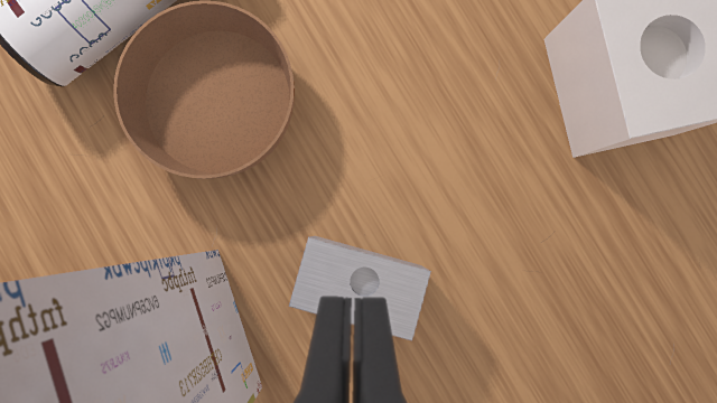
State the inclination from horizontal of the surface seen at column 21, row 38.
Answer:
22 deg
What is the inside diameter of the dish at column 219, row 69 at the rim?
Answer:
9.7 cm
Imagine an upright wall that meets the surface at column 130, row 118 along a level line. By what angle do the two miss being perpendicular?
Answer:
83 deg
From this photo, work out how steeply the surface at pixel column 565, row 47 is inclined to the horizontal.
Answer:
90 deg
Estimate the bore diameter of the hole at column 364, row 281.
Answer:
1.5 cm
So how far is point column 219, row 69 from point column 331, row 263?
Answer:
14.2 cm
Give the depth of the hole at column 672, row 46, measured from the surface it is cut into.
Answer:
1.4 cm
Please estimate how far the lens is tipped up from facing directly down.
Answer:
3 deg
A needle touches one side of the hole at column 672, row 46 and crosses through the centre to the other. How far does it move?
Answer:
3.2 cm
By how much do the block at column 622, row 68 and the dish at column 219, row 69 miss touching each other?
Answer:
15.7 cm
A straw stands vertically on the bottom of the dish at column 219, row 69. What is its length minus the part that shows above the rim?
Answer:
3.0 cm
